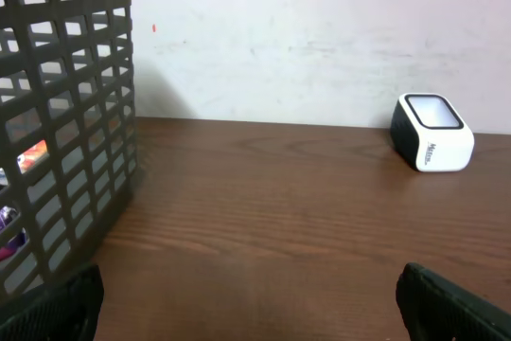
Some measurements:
- tool tip to the grey basket seen at (40,62) along axis: 12.6 cm
- the grey basket seen at (40,62) sideways distance from gripper: left 12.8 cm
